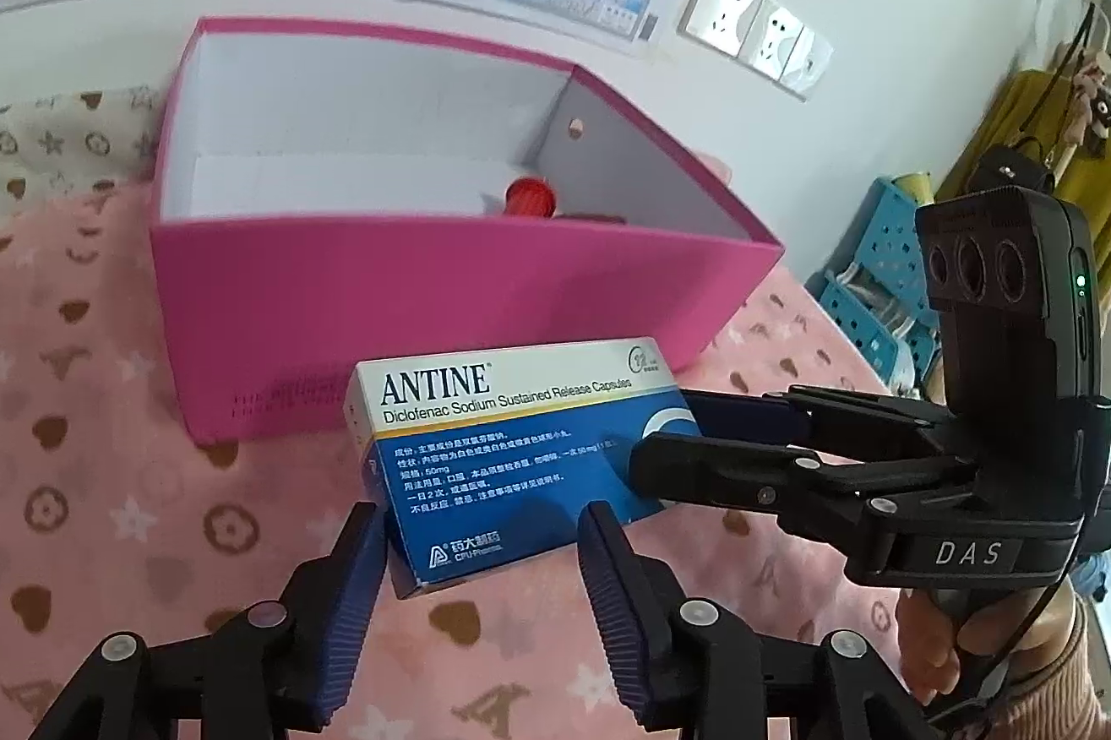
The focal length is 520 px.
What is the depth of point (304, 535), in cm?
17.1
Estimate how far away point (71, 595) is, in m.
0.12
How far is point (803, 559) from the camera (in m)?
0.22
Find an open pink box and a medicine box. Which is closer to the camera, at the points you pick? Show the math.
Open pink box: at (399, 312), depth ≈ 16.6 cm
Medicine box: at (509, 455), depth ≈ 13.0 cm
Compare the depths: 13.0 < 16.6
Closer to the camera: medicine box
